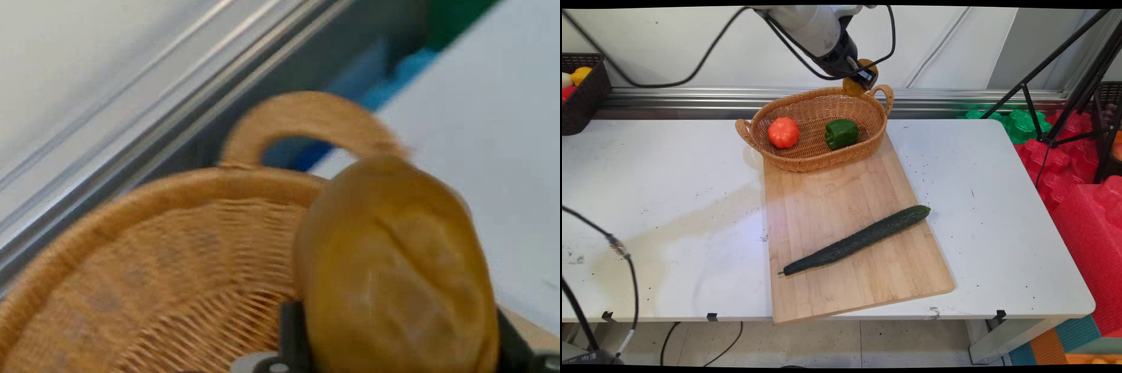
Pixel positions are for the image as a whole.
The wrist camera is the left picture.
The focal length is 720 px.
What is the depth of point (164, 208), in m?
0.41
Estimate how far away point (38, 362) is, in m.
0.41
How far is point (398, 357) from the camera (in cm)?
14.5
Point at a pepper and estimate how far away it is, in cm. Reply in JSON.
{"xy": [398, 305], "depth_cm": 14.6}
